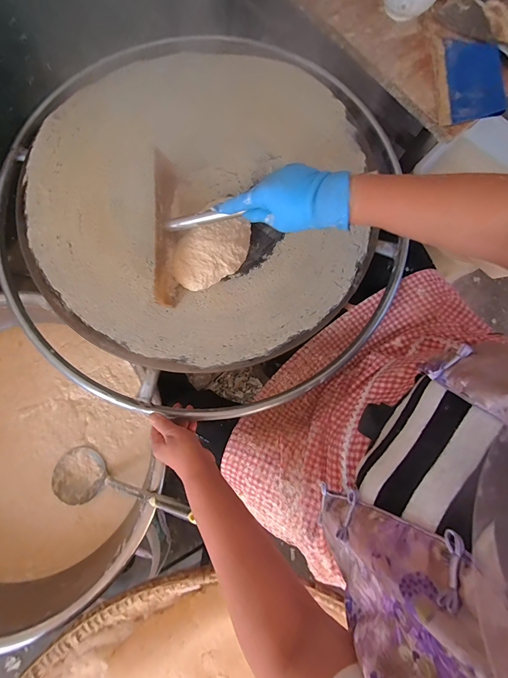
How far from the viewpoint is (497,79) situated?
1.872ft

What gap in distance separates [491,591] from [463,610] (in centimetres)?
1.9

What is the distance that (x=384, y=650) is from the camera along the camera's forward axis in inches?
9.35

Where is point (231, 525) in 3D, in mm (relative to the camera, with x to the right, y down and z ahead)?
(-28, 221, 392)

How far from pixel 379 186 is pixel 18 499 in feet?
2.842

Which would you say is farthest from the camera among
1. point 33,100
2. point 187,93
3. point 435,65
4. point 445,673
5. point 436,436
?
point 33,100

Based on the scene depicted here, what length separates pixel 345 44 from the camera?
59.1 cm

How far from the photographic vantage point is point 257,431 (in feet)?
1.776

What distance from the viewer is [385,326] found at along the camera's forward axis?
1.958 feet

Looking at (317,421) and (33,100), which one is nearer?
(317,421)

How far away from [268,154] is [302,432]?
1.562 feet

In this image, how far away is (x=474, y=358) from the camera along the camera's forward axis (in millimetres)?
268

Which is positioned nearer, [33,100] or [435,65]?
[435,65]

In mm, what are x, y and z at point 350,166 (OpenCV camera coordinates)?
(163, -293, 513)

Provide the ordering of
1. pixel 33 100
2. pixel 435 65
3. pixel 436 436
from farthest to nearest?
pixel 33 100 > pixel 435 65 > pixel 436 436

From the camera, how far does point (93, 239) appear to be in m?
0.477

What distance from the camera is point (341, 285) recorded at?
0.490m

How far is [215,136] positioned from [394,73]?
374mm

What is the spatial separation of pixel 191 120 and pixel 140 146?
0.102m

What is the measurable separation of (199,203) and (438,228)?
33.9 cm

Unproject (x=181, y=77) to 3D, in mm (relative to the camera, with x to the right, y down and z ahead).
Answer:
(-130, -466, 524)

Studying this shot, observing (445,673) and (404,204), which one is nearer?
(445,673)

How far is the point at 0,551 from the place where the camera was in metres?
0.649
